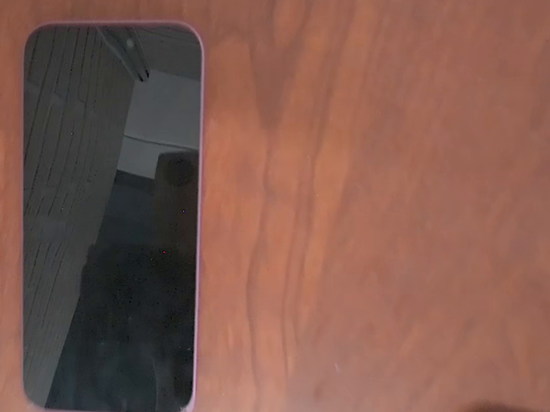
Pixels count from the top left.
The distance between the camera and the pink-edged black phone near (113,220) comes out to seventeen centimetres.
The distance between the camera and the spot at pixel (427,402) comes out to twenty centimetres.
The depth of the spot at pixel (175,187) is eighteen centimetres.
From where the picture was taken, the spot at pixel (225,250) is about eighteen centimetres away.
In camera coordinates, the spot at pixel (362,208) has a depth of twenty centimetres.
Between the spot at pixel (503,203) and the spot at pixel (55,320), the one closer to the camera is the spot at pixel (55,320).
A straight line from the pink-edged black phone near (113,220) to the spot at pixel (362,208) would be ten centimetres long.
